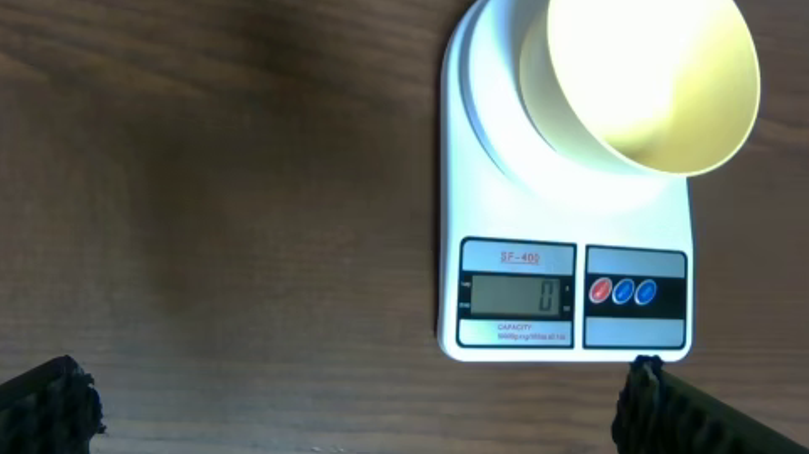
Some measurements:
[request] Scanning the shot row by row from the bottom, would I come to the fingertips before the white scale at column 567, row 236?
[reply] Yes.
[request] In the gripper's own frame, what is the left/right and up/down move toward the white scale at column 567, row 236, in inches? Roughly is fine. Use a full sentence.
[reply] To line the gripper up with the white scale at column 567, row 236 in its own frame, it should move 4 inches right and 3 inches down.
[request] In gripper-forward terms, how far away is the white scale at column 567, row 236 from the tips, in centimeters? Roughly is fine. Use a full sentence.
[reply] In the gripper's forward direction, the gap from the tips to the white scale at column 567, row 236 measures 18 centimeters.
